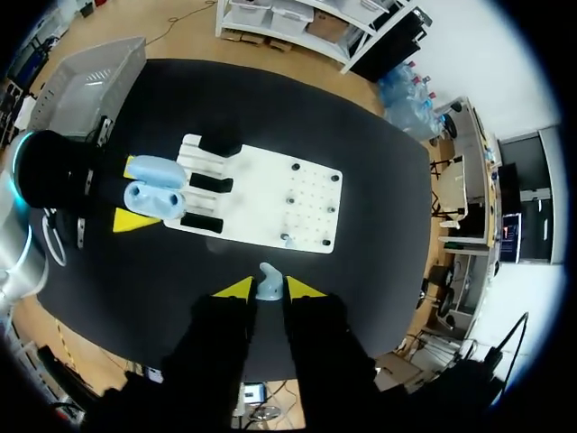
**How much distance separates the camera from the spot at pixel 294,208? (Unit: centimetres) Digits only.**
32.2

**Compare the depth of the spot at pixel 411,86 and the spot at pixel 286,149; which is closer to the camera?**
spot at pixel 286,149

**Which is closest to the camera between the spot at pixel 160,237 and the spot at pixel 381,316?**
spot at pixel 160,237

